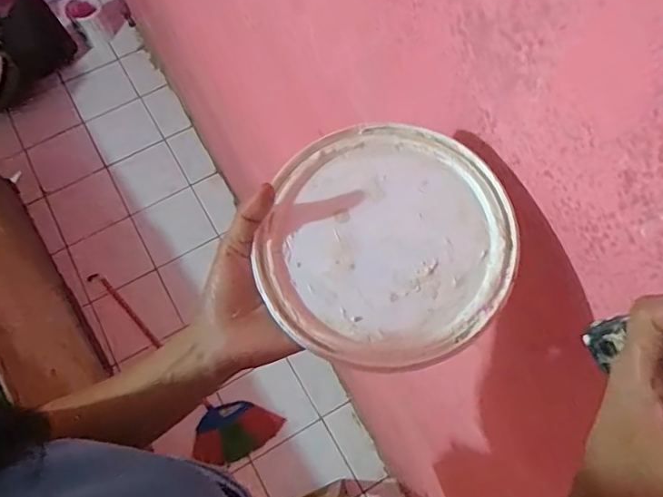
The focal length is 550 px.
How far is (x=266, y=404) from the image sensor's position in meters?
2.100

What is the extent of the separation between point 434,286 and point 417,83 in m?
0.193

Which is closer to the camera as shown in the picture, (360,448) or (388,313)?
(388,313)

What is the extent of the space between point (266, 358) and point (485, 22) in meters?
0.262

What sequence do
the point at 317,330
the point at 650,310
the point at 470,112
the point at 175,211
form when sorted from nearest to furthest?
1. the point at 650,310
2. the point at 317,330
3. the point at 470,112
4. the point at 175,211

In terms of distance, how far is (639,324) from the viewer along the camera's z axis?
9.69 inches

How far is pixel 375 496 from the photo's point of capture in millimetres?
1999

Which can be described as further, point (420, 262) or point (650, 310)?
point (420, 262)

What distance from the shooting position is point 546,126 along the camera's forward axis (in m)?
0.337

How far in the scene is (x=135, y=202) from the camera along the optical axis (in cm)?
258.7

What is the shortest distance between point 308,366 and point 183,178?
112.8 cm

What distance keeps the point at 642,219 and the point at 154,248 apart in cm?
254.0

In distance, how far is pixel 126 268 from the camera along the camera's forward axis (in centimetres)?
240.5

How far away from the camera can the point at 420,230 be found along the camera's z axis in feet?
1.247

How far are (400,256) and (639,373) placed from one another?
167 mm

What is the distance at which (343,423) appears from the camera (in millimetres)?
2085

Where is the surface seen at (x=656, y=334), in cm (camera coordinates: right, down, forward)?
(14.4, 3.8, 24.2)

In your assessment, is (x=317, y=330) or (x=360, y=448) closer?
(x=317, y=330)

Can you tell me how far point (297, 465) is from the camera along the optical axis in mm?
2047

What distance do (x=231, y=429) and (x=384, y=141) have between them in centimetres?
187.7

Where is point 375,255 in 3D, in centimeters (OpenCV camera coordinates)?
(3.0, 0.5, 37.6)

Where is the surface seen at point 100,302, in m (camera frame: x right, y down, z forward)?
(-0.987, 0.231, 2.328)

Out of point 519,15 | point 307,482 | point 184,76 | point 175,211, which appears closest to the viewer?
point 519,15
